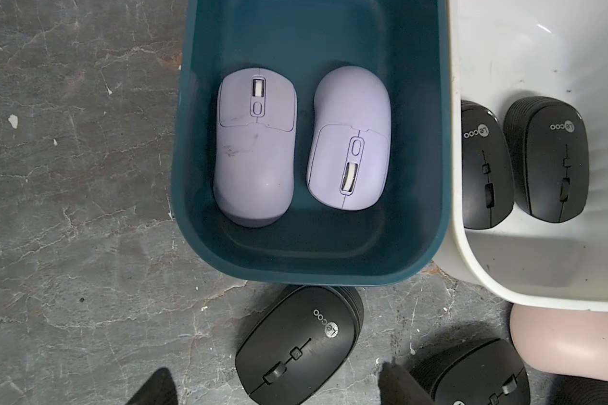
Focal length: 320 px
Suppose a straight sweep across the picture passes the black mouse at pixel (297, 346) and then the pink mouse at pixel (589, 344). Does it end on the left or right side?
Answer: Right
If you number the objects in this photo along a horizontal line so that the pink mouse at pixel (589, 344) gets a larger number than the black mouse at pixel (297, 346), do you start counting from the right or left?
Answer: Left
